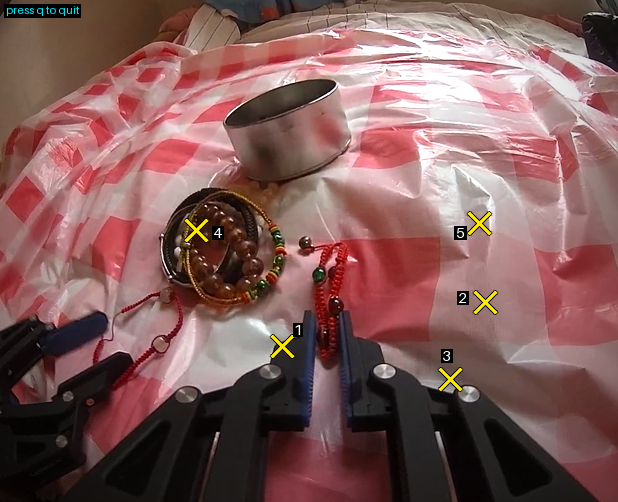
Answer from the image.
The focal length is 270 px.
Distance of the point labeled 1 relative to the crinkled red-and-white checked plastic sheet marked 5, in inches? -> 4.5in
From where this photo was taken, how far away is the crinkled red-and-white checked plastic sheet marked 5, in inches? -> 4.8in
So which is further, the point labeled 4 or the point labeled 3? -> The point labeled 4
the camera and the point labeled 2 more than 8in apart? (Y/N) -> N
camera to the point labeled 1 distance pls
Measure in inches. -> 3.9in
